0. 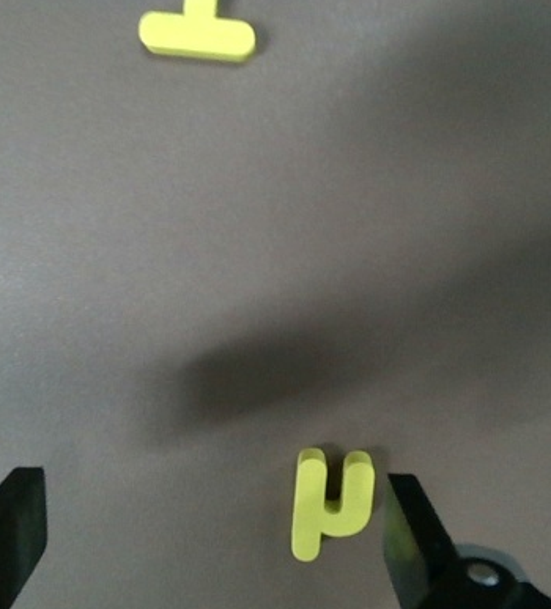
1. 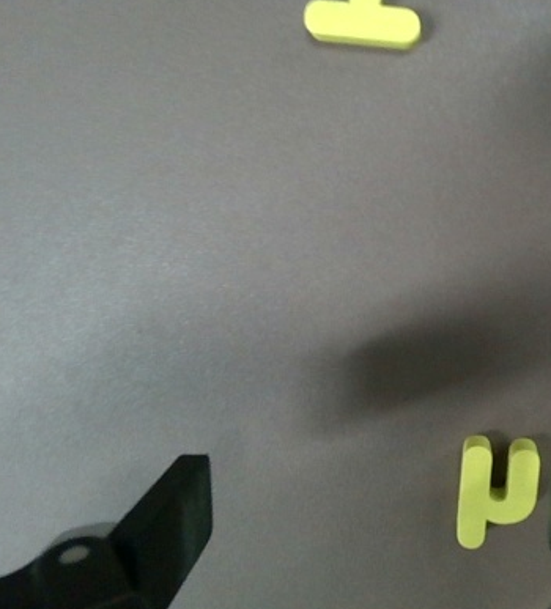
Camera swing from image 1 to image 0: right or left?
right
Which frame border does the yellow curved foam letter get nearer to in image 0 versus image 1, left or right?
left
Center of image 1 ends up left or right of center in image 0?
left
